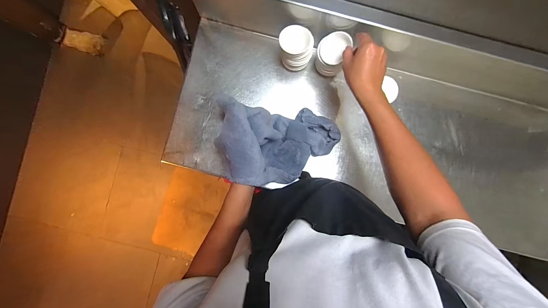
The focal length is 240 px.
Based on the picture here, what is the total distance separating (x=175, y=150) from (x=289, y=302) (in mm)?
497

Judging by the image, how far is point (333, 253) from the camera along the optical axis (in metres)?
0.297

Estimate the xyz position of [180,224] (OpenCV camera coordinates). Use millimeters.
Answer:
(-614, 467, 1551)

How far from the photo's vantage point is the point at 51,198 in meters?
1.566

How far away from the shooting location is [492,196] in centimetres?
65.4

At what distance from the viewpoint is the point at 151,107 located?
1550 millimetres

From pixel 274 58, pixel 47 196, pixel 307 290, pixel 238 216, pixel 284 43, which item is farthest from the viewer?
pixel 47 196

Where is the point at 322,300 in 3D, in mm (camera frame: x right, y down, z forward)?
(48, 147, 235)

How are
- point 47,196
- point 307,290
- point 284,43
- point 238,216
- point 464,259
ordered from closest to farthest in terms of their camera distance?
point 307,290 → point 464,259 → point 238,216 → point 284,43 → point 47,196

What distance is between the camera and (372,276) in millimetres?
254

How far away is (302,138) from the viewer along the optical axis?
1.845ft

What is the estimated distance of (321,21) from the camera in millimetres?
567

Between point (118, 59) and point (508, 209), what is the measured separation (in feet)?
6.647

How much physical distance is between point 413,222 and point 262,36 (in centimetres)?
56.9

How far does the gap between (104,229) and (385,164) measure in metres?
1.830

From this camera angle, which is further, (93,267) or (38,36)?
(93,267)

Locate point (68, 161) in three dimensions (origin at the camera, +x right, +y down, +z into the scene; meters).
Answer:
(-1.379, 0.050, 1.577)

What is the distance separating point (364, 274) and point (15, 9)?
204.3cm

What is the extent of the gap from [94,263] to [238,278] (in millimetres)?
1901

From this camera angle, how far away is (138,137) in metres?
1.555

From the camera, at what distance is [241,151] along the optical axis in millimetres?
441

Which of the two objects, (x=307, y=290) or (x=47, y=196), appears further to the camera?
(x=47, y=196)

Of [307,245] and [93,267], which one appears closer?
[307,245]
